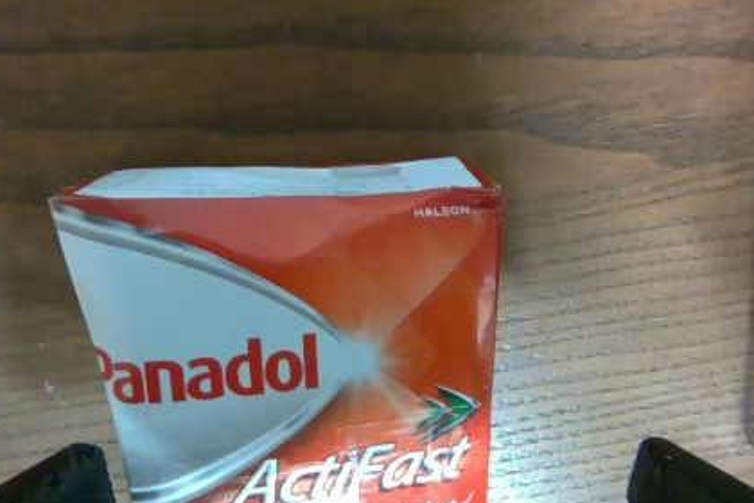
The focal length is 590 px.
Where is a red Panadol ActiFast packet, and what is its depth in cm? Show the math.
Pixel: (286, 284)
Endpoints: (101, 372), (490, 372)
Size in pixels = 490 - 101 = 389 px
True size ≈ 6.2 cm
Depth = focal length * true size / size in pixels = 590 * 6.2 / 389 = 9.4 cm
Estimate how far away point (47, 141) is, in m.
0.113
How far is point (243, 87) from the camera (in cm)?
11.4
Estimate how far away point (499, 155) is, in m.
0.122
